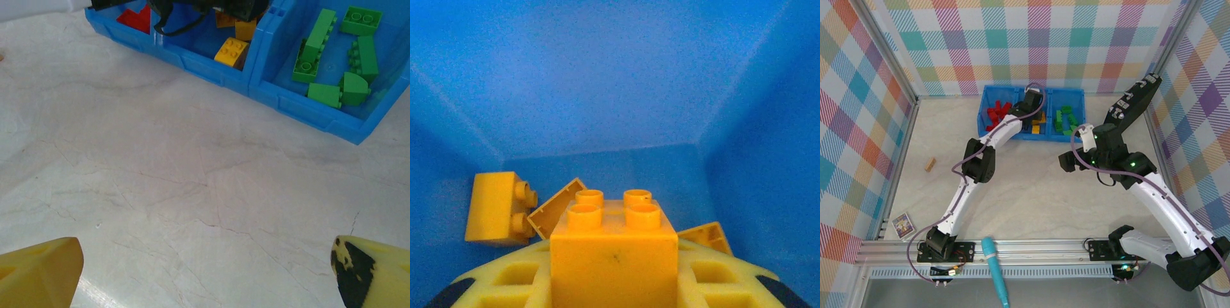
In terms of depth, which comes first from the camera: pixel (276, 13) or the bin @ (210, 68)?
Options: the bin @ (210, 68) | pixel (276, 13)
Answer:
pixel (276, 13)
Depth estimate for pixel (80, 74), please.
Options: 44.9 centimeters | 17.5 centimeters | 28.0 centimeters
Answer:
44.9 centimeters
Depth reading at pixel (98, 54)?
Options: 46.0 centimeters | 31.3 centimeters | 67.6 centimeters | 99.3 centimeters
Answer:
46.0 centimeters
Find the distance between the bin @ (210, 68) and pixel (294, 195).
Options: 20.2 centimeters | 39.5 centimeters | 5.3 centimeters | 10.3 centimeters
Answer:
20.2 centimeters
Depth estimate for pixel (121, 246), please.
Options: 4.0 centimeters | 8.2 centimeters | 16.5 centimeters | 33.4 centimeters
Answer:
33.4 centimeters
